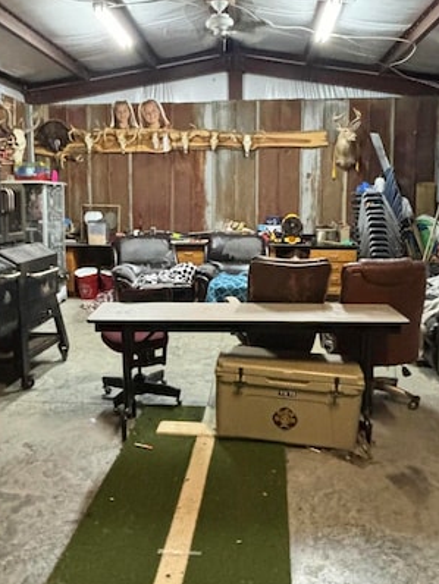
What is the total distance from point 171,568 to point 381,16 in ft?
17.4

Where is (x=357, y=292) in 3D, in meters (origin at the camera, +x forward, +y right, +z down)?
(3.77, 0.91, -0.01)

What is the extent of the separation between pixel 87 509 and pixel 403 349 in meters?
2.27

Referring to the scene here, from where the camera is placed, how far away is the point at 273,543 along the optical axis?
2465 mm

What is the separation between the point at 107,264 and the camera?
797cm

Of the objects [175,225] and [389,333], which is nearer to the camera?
[389,333]

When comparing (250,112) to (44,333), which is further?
(250,112)

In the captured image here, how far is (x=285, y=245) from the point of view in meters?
7.13

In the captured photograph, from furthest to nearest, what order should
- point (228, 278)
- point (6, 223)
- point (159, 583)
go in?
point (228, 278), point (6, 223), point (159, 583)

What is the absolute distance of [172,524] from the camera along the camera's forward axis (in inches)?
101

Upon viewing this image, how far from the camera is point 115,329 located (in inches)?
132

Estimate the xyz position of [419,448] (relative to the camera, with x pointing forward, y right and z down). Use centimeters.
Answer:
(337, 115, 89)

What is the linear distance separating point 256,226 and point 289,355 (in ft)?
15.8

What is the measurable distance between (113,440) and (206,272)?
137 inches

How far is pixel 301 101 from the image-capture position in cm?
773

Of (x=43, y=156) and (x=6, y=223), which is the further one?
(x=43, y=156)

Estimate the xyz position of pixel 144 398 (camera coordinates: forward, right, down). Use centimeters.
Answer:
(404, -54, 74)

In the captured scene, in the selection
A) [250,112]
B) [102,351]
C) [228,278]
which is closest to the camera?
[102,351]

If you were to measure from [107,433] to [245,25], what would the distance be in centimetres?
510

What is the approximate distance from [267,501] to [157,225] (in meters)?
5.86

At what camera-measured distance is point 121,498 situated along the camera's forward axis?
9.14 feet

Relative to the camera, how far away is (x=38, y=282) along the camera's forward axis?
450cm

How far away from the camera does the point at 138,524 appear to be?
2571mm
